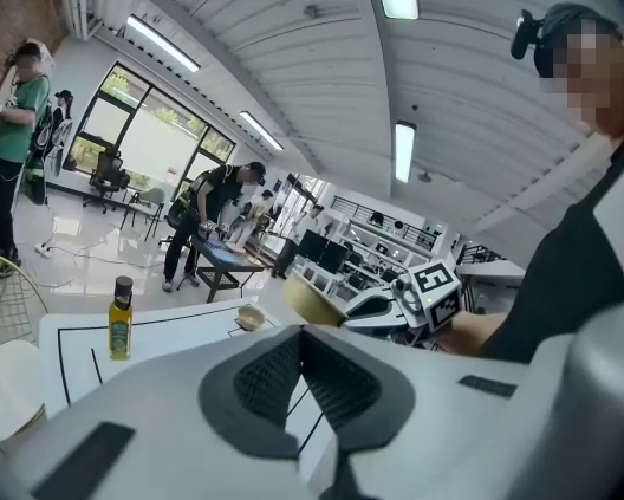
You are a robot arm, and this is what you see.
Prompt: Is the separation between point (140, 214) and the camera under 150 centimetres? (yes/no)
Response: No

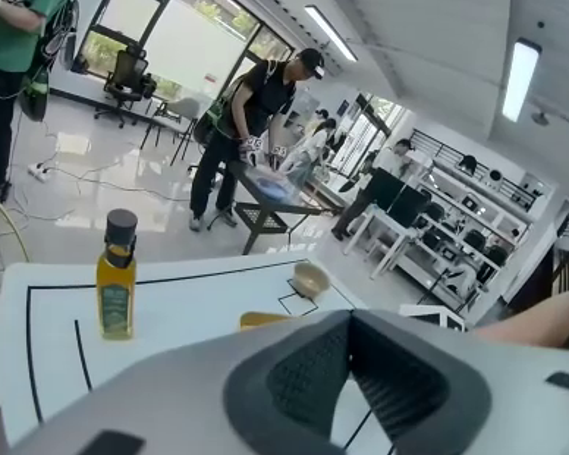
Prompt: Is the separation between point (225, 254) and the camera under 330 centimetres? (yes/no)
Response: Yes

